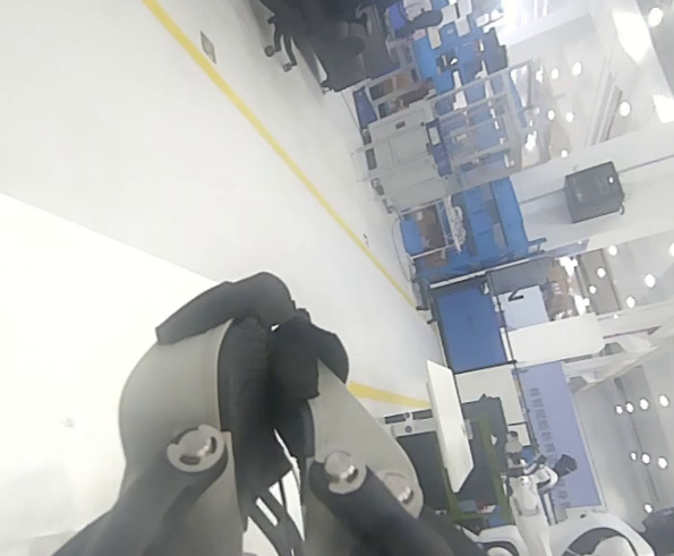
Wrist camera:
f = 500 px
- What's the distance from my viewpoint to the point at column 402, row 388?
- 4.740 meters
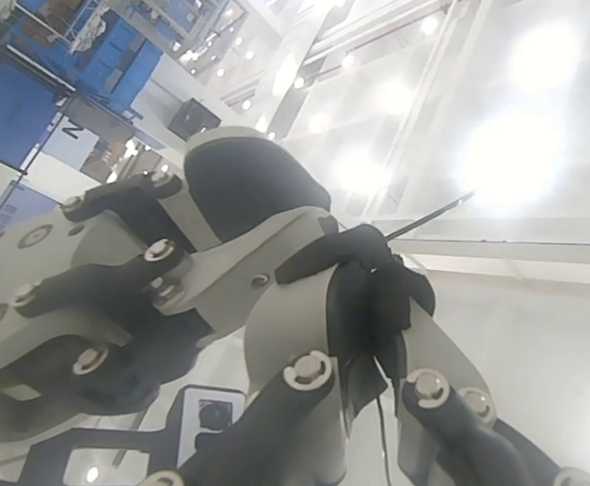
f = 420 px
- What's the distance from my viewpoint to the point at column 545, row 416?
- 5.703 meters
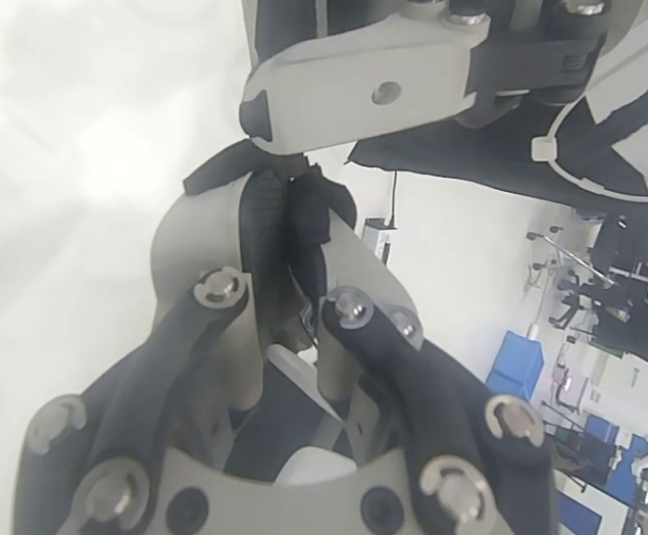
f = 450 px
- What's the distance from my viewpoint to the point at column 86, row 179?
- 0.235 meters
